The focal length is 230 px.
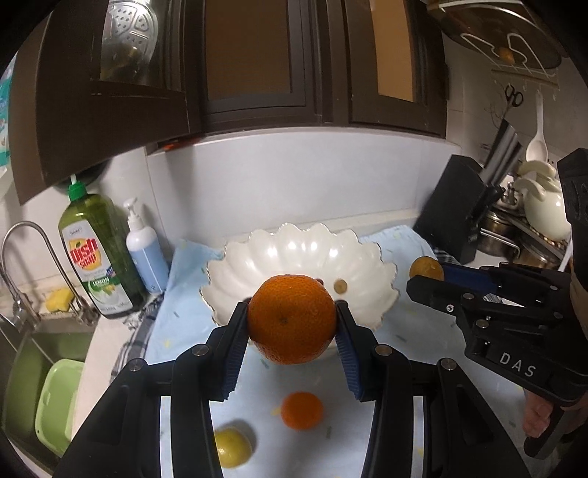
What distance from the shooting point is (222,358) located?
0.237ft

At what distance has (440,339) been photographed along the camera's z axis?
0.262 metres

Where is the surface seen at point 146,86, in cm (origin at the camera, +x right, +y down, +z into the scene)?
(-16.3, -18.3, 16.2)

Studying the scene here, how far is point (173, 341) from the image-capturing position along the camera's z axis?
0.939 ft

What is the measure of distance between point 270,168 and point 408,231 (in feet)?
1.090

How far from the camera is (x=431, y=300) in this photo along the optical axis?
119 millimetres

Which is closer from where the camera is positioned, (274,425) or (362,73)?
(274,425)

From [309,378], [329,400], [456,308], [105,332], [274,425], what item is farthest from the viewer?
[105,332]

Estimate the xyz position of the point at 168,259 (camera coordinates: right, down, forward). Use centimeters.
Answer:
(-25.1, 1.9, 41.4)

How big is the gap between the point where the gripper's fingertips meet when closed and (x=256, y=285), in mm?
264

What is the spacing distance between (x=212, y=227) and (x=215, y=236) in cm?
2.1

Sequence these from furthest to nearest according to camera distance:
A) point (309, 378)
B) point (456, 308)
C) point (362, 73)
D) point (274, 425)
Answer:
point (362, 73), point (309, 378), point (274, 425), point (456, 308)

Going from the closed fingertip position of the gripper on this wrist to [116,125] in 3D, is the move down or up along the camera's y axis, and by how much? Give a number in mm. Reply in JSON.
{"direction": "up", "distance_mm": 145}

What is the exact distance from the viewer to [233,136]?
1.143 feet

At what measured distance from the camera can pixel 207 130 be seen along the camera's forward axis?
1.307 feet

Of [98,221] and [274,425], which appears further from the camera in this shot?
[98,221]

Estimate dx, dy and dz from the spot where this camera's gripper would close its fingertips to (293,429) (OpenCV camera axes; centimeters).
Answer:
(0.3, 15.9, 5.7)

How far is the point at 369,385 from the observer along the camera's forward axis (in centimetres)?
6.4

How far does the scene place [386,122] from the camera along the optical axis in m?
0.457

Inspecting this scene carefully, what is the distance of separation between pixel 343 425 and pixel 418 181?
1.798 feet

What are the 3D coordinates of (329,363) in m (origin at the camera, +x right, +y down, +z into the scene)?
(0.048, 0.145, 0.259)

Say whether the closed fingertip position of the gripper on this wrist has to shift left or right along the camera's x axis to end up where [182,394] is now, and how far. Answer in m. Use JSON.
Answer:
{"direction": "left", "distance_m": 0.032}

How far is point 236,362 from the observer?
0.268 ft

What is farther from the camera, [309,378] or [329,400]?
[309,378]

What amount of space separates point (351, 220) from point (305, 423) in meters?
0.416

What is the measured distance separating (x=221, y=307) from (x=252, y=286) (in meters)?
0.089

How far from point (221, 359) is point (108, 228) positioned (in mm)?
334
